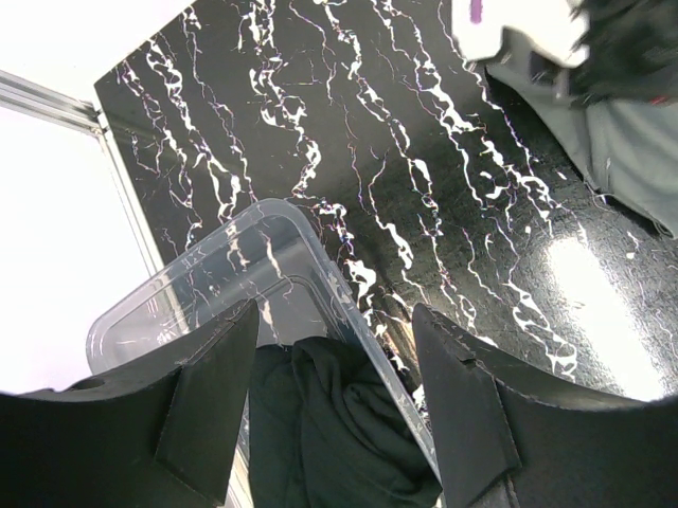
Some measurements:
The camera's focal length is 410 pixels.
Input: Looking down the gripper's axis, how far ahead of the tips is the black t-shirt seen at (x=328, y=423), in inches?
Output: 1.9 inches
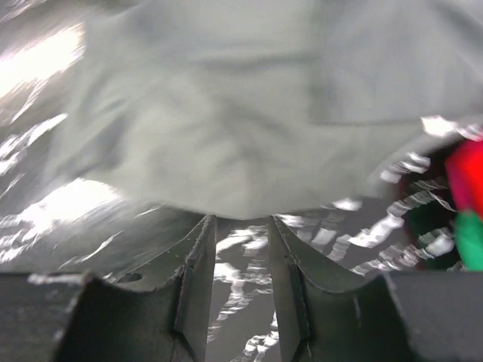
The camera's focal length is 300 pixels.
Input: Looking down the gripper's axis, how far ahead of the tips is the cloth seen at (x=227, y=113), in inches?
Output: 5.0 inches
